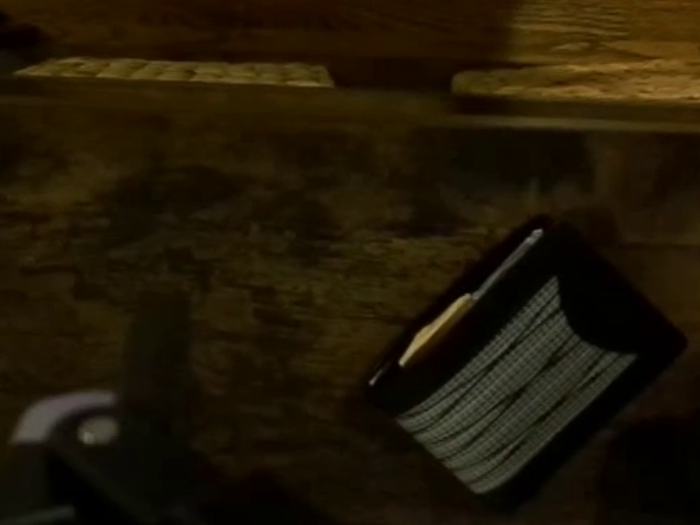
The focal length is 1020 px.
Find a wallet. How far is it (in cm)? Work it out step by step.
Pixel: (528, 368)
Endpoints: (429, 455), (615, 268)
Size in pixels = √((615 − 429)² + (455 − 268)²) = 264 px
Physical size ≈ 11.4 cm
Distance from the camera = focal length × physical size / size in pixels = 1020 × 11.4 / 264 = 44.0 cm
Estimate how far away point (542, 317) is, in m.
0.427
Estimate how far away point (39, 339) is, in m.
0.463
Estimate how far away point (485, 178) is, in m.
0.442
